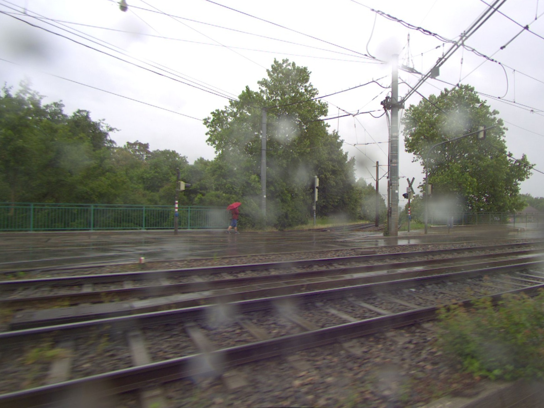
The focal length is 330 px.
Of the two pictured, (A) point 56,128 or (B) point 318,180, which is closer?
(A) point 56,128

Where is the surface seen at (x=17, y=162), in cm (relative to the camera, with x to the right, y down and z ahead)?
(-1137, -178, 1576)

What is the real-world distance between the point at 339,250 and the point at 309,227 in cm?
1772

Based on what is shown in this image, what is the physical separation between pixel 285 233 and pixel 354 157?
27793 millimetres

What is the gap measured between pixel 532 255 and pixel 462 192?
21.7m

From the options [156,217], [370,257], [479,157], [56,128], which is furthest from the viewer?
[479,157]

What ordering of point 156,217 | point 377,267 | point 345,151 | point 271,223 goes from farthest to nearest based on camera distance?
point 345,151 > point 271,223 > point 156,217 > point 377,267

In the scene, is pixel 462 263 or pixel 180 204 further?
pixel 180 204

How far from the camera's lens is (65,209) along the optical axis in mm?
20558

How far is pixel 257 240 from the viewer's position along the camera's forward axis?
22988mm

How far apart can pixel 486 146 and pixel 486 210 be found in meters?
6.65

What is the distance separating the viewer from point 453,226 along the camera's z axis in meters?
26.5

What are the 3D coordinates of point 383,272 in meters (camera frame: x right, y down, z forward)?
(2.35, 1.39, 6.91)

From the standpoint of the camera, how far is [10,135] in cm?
1565

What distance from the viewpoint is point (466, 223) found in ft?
103

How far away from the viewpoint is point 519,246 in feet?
42.9

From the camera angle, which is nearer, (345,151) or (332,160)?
(332,160)

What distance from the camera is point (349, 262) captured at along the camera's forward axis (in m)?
9.33

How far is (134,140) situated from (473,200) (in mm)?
59473

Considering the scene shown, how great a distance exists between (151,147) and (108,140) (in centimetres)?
2761

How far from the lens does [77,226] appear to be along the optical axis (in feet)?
58.2

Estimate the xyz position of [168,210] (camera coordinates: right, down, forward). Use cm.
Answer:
(-609, 40, 2017)

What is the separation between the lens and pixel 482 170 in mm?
33178
